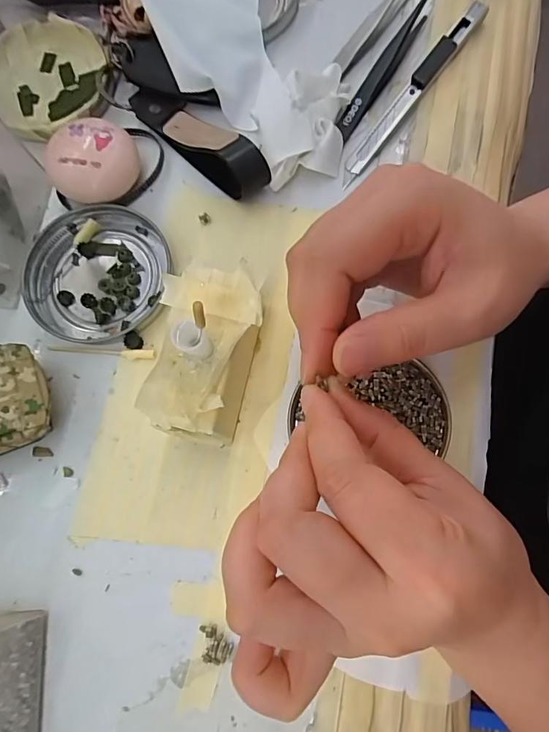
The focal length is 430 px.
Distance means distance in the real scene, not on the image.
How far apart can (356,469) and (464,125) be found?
229 mm

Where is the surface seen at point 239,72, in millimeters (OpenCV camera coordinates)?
(-15, -171, 279)

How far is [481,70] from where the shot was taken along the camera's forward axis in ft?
0.848

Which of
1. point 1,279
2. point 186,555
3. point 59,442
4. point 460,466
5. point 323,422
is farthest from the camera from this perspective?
point 1,279

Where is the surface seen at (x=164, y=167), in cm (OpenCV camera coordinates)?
(-6.0, -11.4, 28.2)

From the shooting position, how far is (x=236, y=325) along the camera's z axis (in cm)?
20.9

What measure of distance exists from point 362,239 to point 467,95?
0.582 feet

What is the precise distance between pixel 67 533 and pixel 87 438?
0.158 ft

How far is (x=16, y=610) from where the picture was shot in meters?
0.220

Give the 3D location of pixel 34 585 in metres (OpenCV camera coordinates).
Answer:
(-0.114, 0.109, 0.222)

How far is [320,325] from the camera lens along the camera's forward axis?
15.2 centimetres

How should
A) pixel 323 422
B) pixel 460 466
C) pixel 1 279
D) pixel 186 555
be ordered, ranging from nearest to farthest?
1. pixel 323 422
2. pixel 460 466
3. pixel 186 555
4. pixel 1 279

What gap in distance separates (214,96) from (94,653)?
0.307 meters

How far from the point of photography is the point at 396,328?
0.144 metres

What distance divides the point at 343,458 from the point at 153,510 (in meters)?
0.134

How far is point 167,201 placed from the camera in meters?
0.275

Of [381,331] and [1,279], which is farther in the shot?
[1,279]

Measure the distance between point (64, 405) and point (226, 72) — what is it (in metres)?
0.212

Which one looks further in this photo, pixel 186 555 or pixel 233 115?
pixel 233 115

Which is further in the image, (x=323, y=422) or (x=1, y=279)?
(x=1, y=279)

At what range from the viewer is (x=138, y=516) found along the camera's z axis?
22.3 cm

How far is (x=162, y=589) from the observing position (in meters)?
0.211

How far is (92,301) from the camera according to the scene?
26.1cm
